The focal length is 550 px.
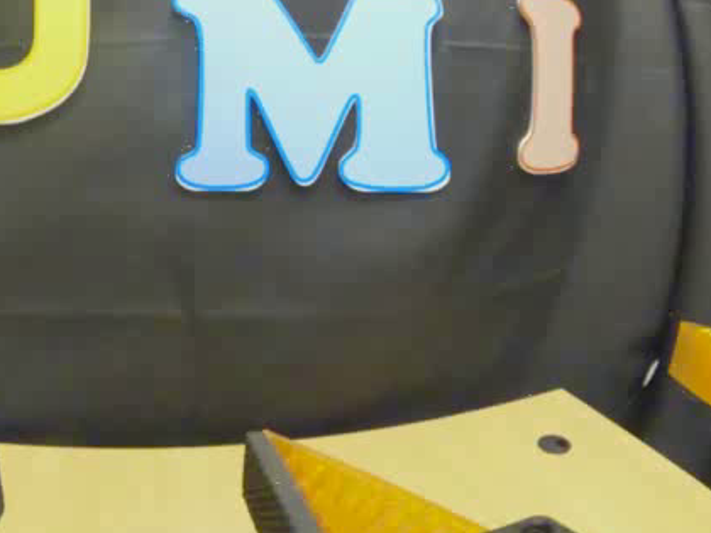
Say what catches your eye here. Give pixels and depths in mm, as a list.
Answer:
- desktop (66, 525): 484 mm

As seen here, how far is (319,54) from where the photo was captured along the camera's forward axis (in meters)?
0.709

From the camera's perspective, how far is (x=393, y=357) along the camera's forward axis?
2.850 feet

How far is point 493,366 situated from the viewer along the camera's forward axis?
3.201 ft

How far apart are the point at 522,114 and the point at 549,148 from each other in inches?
3.02

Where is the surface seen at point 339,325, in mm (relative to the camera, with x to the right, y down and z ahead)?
(-21, 99, 815)

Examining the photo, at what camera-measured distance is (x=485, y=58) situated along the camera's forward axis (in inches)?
32.17

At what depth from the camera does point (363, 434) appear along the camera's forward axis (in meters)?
0.821

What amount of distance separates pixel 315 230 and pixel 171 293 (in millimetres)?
226

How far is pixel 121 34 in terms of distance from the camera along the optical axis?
0.611m

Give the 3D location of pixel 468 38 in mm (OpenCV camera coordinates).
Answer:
(214, -386, 798)

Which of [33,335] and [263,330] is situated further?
[263,330]

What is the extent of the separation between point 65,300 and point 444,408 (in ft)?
2.197

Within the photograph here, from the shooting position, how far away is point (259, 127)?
71.5 cm

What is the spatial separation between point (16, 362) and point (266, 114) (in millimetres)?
523

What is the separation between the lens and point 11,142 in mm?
571

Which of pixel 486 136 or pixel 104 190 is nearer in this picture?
pixel 104 190
